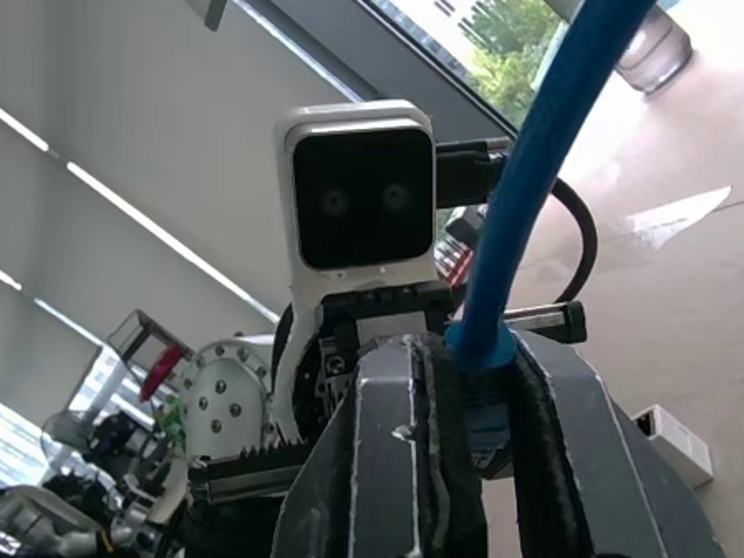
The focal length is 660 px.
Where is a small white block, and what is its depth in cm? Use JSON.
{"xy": [675, 446], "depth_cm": 28.2}
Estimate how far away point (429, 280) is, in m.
0.20
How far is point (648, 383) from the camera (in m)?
0.37
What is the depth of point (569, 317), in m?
0.20
